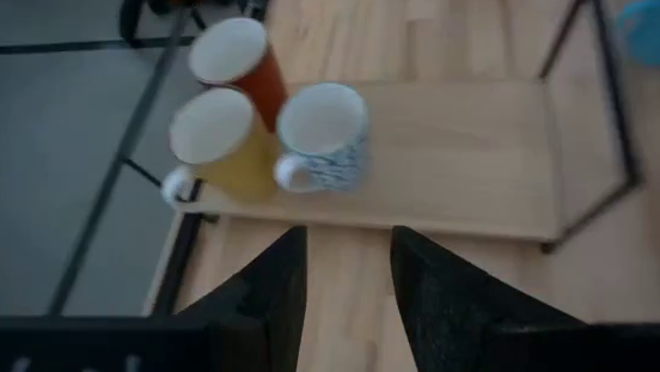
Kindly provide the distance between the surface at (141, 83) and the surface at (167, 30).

40.8cm

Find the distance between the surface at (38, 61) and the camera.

231.0cm

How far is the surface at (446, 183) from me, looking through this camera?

42.6cm

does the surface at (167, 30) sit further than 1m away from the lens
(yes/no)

Yes

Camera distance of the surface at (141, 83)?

201.0cm

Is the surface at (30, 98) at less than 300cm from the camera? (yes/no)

Yes

